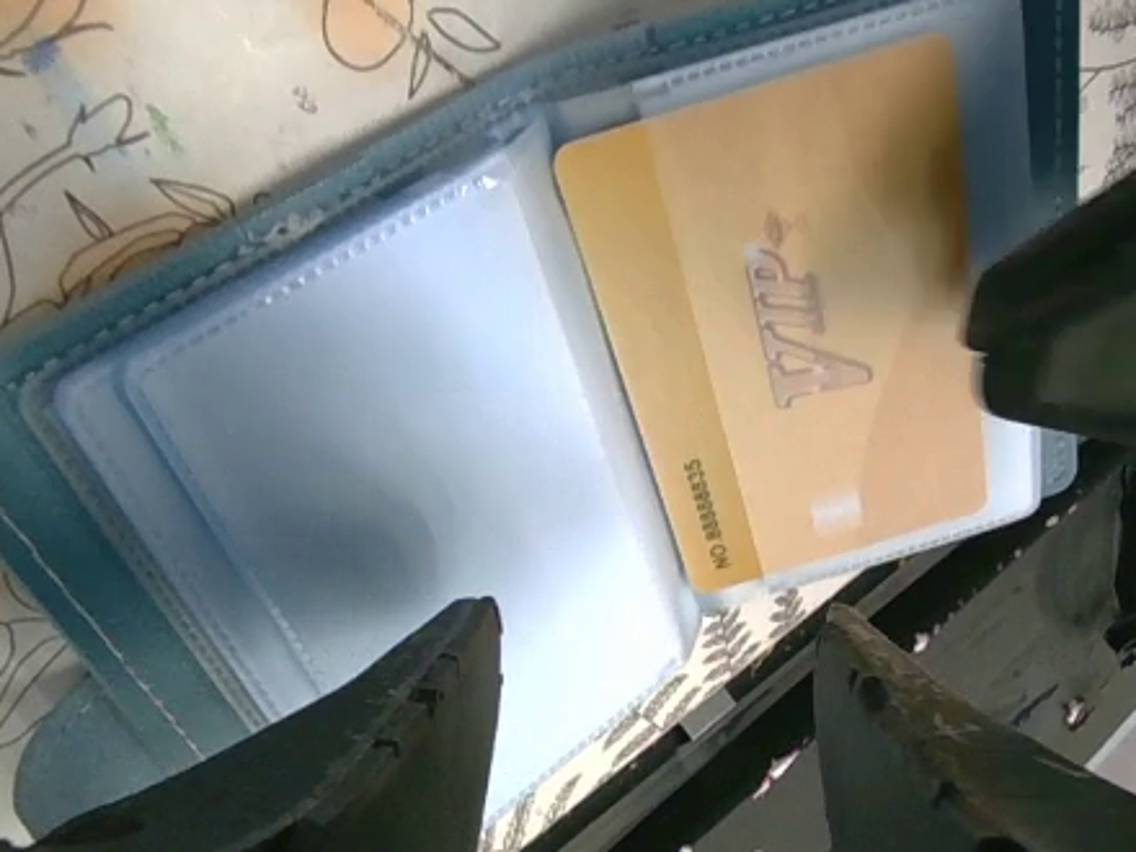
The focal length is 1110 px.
- To move the blue card holder near [148, 447] away from the middle of the image, do I slide it left or right? Return JSON.
- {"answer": "left"}
- From the middle of the image, which direction, left or right, should a sideways sweep go so that it meets the blue card holder near [148, 447] on its way to the border? Return JSON.
- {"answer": "left"}
- For someone standing in front of the camera and facing it, is the yellow card near [770, 202] to their left or right? Return JSON.
- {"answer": "left"}
